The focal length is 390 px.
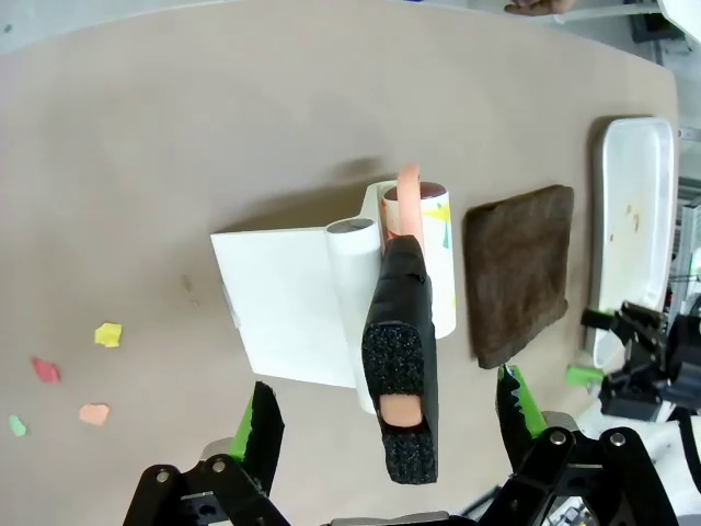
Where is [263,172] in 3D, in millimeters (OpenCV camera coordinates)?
(-60, -70, 238)

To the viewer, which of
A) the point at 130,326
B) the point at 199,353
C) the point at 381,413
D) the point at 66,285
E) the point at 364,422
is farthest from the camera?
the point at 364,422

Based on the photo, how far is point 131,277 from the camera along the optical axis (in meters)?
0.214

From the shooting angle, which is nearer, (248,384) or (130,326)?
(130,326)

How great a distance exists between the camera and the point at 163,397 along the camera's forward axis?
0.242m

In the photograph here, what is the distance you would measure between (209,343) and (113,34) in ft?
0.681

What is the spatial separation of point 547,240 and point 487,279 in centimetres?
9.7

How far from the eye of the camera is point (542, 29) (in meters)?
0.325

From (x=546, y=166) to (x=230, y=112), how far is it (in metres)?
0.317

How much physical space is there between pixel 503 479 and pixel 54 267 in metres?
0.608

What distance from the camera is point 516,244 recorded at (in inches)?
14.28

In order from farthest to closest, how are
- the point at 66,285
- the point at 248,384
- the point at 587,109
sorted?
the point at 587,109 > the point at 248,384 > the point at 66,285

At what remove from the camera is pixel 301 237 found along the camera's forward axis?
0.669 feet

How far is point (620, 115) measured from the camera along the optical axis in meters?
0.440

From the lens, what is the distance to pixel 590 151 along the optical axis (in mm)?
415

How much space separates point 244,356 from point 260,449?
162mm

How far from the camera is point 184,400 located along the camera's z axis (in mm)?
250

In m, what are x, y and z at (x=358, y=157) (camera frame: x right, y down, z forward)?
(0.000, -0.088, 0.268)

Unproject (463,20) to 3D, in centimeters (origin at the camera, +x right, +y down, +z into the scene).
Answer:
(8.9, -22.4, 27.7)

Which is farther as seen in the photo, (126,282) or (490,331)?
(490,331)

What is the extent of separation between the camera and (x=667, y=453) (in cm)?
60.7

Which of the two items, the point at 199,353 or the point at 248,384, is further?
the point at 248,384

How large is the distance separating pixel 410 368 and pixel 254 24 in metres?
0.221
